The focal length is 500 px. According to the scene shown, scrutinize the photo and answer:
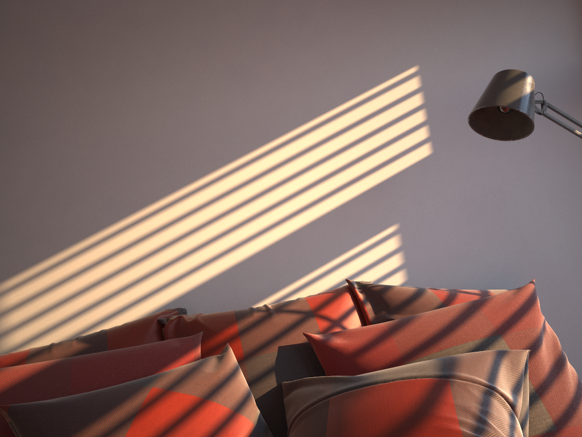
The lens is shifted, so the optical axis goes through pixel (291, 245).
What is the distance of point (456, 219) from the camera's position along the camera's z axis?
207 centimetres

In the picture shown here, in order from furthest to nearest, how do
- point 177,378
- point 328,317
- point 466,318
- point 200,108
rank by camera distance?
point 200,108
point 328,317
point 466,318
point 177,378

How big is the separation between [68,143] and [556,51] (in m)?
2.06

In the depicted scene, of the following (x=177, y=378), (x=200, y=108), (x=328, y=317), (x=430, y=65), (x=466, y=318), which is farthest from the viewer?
(x=430, y=65)

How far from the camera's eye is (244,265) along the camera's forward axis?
1947mm

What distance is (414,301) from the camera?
1.71 metres

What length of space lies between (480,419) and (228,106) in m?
1.47

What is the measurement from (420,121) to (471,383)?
1.28 meters

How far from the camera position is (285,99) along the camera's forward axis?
2018 mm

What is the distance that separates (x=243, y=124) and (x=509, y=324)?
1208 mm

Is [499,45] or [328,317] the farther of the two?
[499,45]

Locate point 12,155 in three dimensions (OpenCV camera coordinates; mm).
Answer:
(-1036, -338, 1870)

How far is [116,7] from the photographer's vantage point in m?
1.96

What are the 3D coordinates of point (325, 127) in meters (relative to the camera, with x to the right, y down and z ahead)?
(0.14, -0.48, 2.03)

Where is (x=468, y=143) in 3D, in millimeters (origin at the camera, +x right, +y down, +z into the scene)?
(740, -428, 2103)

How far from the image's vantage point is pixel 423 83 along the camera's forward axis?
2097 mm

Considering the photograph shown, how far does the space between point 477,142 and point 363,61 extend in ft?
1.91

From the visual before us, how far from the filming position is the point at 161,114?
6.40ft

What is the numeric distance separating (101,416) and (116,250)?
0.87m

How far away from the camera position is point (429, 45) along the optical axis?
2.11 meters

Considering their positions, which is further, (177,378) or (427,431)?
(177,378)

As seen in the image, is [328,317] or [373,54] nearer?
[328,317]

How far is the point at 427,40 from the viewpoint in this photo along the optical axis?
2.11m
